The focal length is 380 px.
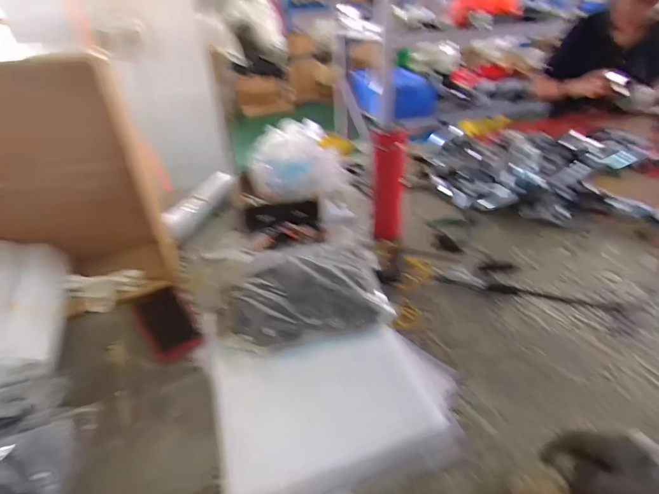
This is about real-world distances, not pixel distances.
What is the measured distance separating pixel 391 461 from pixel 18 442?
1.384ft

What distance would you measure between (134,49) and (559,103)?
171.3 cm

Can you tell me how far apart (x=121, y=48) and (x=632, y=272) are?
1.596m

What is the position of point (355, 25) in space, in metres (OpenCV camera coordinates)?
(0.160, -1.360, 2.340)

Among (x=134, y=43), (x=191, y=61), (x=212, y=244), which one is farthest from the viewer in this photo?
(x=191, y=61)

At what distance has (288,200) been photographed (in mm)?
903

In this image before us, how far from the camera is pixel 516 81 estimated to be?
246.4cm

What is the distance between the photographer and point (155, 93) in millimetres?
1438

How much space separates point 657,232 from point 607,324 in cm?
34.3

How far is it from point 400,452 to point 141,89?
1.485 m

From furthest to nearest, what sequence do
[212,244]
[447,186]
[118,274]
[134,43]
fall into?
1. [134,43]
2. [447,186]
3. [212,244]
4. [118,274]

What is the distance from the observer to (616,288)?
2.171 ft

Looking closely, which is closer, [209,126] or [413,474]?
[413,474]

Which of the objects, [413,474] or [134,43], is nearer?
[413,474]

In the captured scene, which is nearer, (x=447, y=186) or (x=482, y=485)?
(x=482, y=485)

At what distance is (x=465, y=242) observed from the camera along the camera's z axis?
811 mm

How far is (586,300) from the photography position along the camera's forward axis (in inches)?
25.26

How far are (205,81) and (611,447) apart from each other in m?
1.664

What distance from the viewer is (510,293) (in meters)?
0.639

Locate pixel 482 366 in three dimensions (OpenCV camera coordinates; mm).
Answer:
(217, 169, 540)

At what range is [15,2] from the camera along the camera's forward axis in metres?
1.212

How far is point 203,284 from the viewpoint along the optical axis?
701 millimetres

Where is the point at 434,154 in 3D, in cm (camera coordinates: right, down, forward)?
(32.4, -28.6, 117.8)
